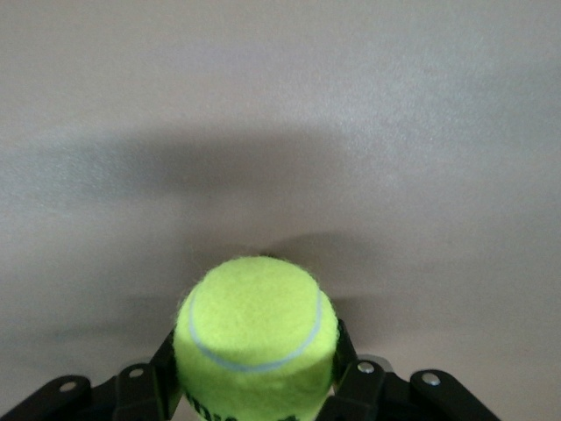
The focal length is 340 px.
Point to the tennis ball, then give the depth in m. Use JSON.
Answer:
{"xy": [255, 338], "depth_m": 0.111}

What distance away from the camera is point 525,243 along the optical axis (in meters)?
0.157

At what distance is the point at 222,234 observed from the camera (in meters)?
0.161

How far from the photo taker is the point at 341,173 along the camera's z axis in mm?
154

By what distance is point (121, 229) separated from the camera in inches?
6.39

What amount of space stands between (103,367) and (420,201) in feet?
0.593

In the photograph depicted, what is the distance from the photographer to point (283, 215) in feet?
0.519

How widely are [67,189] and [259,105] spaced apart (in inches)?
3.91

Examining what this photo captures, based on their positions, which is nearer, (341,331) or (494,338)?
(341,331)

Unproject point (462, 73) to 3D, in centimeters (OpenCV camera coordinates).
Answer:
(7.7, -5.9, 14.4)

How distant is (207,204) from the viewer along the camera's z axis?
6.25 inches

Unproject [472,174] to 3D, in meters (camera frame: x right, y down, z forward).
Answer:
(0.086, -0.017, 0.152)

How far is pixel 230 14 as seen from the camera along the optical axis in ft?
0.467

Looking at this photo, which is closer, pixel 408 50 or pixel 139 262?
pixel 408 50

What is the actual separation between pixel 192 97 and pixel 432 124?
0.106 metres

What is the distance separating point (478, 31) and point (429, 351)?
0.148 m

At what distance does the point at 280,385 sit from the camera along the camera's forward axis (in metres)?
0.108
